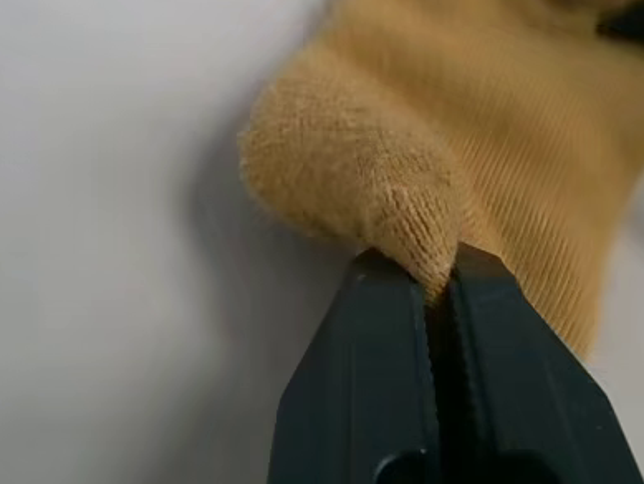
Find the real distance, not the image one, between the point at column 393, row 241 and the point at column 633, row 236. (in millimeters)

It comes to 89 mm.

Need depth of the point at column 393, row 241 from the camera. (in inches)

Depth: 3.2 in.

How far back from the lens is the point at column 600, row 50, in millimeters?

Approximately 163 mm.

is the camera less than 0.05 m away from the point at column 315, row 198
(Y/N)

N

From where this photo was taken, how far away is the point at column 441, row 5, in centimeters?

It's 15.5 cm away.

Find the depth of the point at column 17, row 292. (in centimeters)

Close to 10.9 cm.

